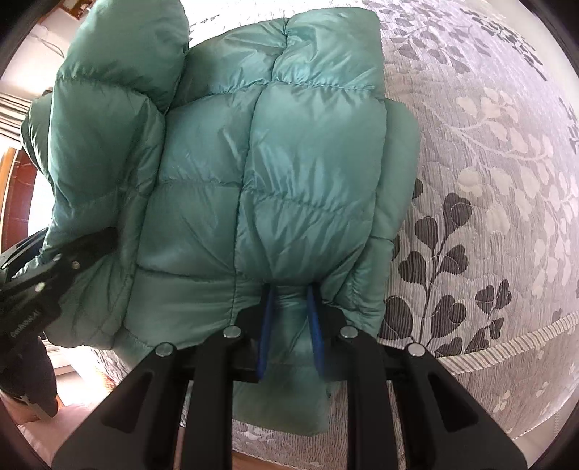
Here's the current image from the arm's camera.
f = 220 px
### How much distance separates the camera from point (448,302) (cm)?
Roughly 11 cm

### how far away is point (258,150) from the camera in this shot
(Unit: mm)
Roughly 93 mm

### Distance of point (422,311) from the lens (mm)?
Roughly 118 mm

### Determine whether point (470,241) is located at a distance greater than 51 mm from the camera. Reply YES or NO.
YES

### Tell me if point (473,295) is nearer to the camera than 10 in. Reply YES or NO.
YES

